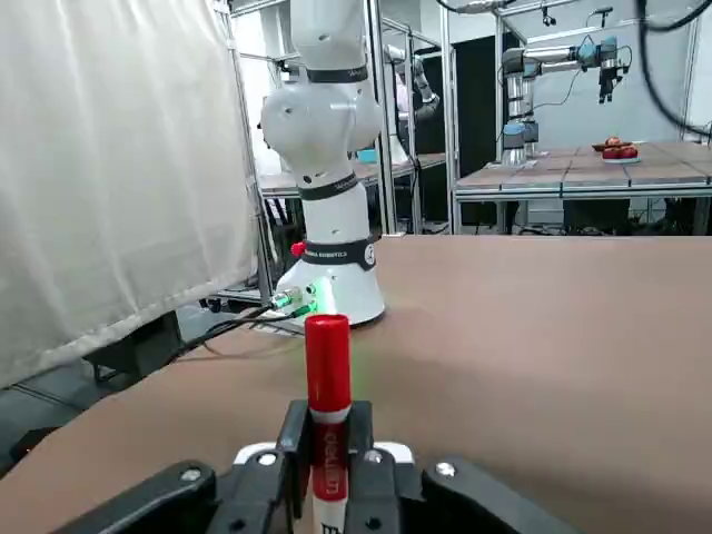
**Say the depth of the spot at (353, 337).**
approx. 71.0 centimetres

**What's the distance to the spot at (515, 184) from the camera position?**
approx. 189.4 centimetres

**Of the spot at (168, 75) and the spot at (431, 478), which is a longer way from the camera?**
the spot at (168, 75)

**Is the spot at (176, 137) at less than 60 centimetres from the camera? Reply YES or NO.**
NO

